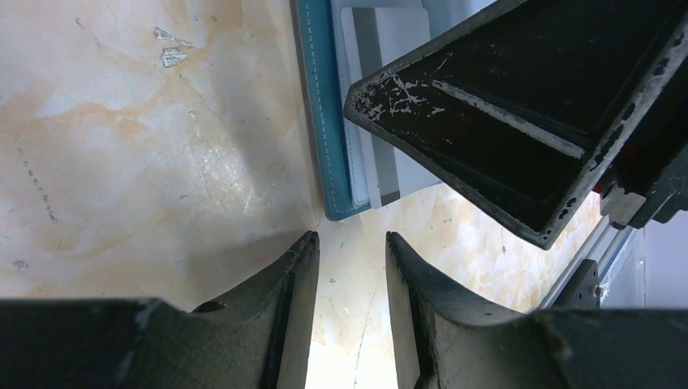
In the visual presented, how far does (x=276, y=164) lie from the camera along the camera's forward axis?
0.14 m

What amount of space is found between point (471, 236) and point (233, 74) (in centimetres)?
17.9

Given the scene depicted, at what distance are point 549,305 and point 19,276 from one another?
365 millimetres

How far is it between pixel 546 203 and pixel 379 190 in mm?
83

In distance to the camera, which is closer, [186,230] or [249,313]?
[249,313]

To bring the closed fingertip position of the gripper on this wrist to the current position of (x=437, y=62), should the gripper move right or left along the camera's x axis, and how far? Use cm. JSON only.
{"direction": "right", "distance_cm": 2.6}

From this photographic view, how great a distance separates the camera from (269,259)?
14.2 cm

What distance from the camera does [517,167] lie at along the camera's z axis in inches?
3.68

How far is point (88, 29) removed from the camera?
9.9 cm

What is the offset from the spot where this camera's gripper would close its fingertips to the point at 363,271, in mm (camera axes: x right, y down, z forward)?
(7, 19, 26)

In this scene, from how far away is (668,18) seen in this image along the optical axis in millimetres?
71

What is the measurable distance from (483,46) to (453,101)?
1.6cm

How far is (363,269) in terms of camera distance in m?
0.18

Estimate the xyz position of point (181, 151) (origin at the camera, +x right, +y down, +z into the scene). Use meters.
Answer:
(-0.057, -0.015, 0.118)

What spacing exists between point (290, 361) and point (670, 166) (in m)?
0.10

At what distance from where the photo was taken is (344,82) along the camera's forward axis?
146mm

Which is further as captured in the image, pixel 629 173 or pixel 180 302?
pixel 180 302

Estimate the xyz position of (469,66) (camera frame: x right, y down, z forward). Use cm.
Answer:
(3.3, -3.6, 9.7)

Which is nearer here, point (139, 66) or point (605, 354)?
point (605, 354)

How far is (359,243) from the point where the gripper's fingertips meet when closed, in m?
0.02

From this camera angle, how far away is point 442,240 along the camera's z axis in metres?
0.21

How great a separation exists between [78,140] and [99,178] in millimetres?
12

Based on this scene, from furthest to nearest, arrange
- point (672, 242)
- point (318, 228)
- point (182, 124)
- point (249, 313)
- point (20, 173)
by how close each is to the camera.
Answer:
point (672, 242), point (318, 228), point (182, 124), point (20, 173), point (249, 313)

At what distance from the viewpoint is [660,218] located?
3.74 inches

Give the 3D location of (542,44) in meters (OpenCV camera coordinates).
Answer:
(0.048, -0.037, 0.086)

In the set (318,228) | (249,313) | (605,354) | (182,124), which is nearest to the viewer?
(605,354)

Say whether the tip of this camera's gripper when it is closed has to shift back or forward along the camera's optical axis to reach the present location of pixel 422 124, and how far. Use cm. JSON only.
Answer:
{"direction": "back", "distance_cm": 3.9}
